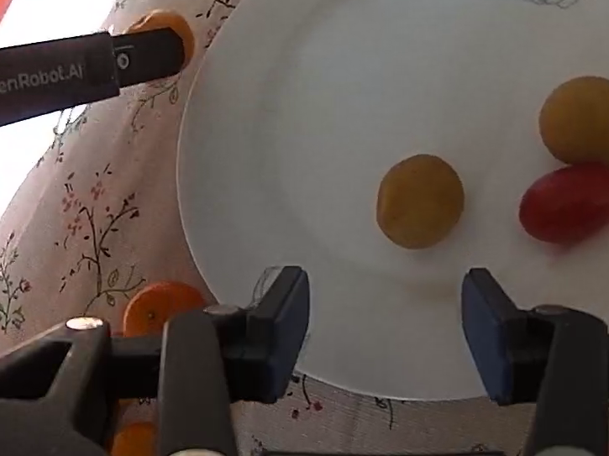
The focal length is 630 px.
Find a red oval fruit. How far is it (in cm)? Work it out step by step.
Pixel: (567, 206)
Edges: (555, 171), (588, 237)
Size in the image = √((588 - 555)² + (237 - 171)²) = 74 px
True size ≈ 2.1 cm
Distance = focal length · true size / size in the image = 630 · 2.1 / 74 = 17.9 cm
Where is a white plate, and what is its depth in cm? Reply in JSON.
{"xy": [427, 19], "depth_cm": 23.6}
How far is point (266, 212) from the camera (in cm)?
21.6
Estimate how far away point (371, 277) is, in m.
0.192
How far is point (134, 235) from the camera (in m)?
0.246
